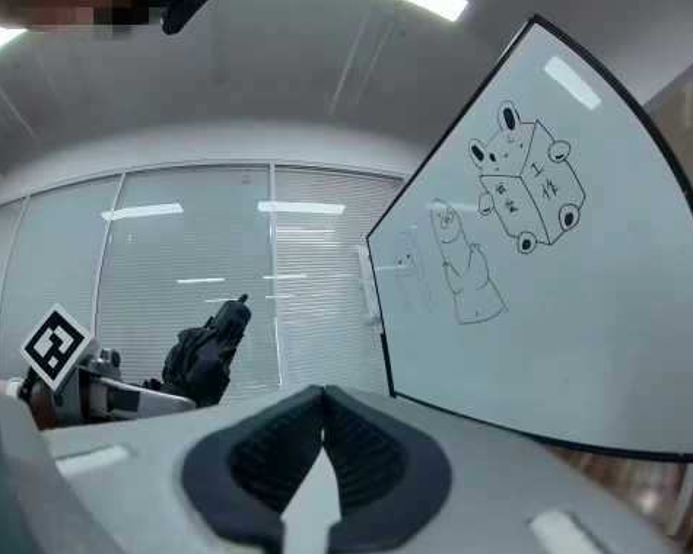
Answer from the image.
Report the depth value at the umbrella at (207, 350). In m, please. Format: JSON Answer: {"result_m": 0.193}
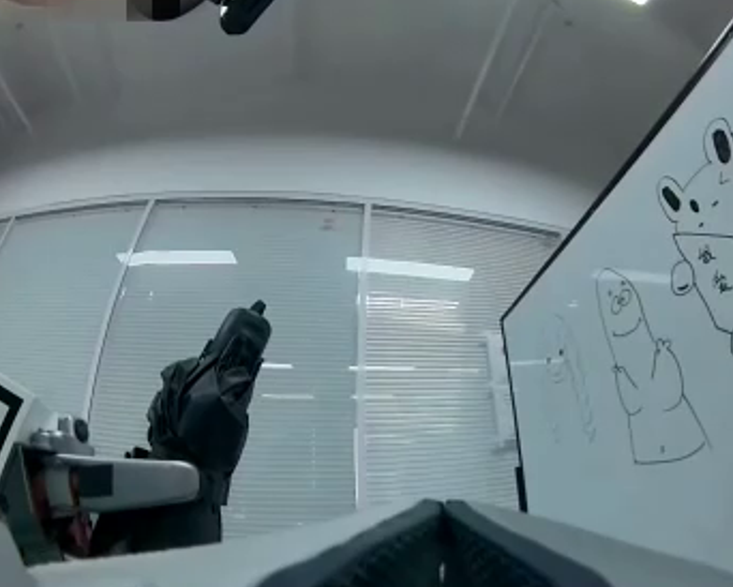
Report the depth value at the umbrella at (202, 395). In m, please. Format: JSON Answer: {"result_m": 0.204}
